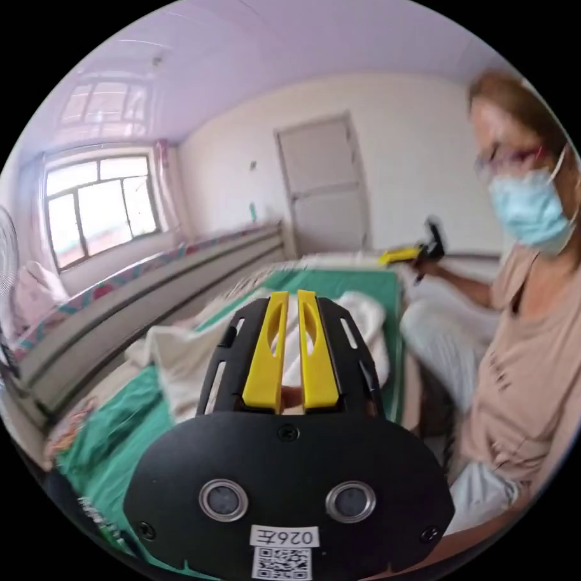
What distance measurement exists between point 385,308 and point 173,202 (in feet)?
13.066

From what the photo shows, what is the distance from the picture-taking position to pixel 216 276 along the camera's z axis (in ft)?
5.787

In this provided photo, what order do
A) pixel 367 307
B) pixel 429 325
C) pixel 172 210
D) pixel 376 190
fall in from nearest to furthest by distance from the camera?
pixel 429 325 < pixel 367 307 < pixel 376 190 < pixel 172 210

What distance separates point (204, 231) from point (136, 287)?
106.01 inches

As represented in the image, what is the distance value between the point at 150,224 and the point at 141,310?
279.1 centimetres

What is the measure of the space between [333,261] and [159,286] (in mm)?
1367

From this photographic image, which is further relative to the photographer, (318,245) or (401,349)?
(318,245)

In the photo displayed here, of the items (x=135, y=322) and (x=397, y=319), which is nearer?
(x=397, y=319)

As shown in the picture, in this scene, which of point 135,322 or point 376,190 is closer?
point 135,322

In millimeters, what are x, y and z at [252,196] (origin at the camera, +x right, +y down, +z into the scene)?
(-647, -1592, 2760)

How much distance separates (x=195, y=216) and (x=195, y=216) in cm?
1.4

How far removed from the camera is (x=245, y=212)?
292.1 centimetres

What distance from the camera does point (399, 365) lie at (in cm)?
41.7

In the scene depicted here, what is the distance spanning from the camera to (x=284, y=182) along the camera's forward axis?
8.186 ft

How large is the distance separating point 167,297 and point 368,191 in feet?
8.660

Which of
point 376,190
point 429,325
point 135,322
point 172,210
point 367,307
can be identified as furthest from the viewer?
point 172,210

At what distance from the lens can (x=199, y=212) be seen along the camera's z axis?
3212 millimetres

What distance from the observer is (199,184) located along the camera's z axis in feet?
9.639

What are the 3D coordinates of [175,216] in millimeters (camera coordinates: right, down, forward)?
(-2318, -1497, 3005)

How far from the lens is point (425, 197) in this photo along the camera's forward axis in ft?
5.867

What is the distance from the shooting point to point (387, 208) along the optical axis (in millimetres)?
2087

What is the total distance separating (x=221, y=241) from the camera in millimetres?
1793

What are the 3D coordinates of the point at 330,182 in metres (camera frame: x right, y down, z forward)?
(0.568, -1.556, 2.272)
